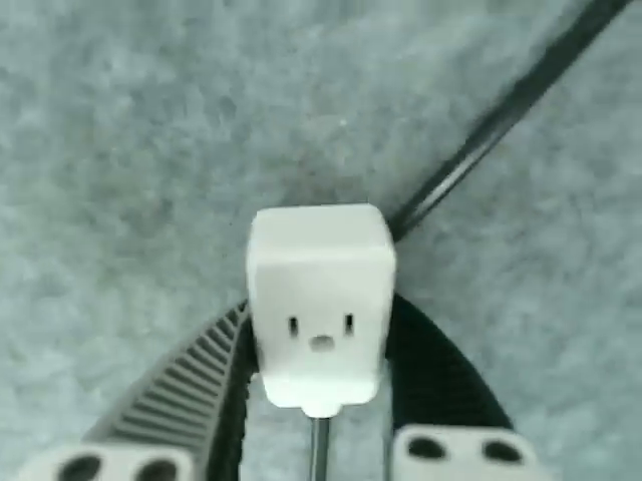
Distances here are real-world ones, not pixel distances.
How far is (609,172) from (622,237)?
1.9cm

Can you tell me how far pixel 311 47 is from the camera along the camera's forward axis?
0.363ft

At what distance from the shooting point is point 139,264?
5.45 inches

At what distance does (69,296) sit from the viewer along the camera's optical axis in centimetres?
14.6

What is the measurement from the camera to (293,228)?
10.4 centimetres

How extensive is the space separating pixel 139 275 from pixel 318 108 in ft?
0.245

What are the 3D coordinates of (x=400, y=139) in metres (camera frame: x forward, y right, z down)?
(0.118, 0.022, -0.027)

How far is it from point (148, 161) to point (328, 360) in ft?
0.240

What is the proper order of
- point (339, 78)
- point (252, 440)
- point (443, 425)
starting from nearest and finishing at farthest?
point (443, 425), point (339, 78), point (252, 440)

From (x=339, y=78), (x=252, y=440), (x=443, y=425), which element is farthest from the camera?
(x=252, y=440)

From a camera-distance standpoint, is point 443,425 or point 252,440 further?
point 252,440

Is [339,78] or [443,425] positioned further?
[339,78]

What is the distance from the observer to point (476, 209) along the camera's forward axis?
122mm

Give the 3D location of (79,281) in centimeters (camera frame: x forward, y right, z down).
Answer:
(14.3, -7.5, 1.2)

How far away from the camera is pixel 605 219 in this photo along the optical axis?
0.119 metres

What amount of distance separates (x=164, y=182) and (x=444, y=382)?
9.0 cm

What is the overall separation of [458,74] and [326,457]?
129mm

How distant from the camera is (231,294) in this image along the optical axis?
0.140 metres

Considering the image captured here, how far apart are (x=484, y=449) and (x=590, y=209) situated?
75mm

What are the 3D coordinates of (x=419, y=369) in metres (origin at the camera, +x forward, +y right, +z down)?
(0.098, 0.022, 0.027)

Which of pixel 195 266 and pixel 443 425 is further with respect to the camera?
pixel 195 266

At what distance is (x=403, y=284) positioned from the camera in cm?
13.3

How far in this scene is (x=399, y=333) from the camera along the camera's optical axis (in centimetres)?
11.1
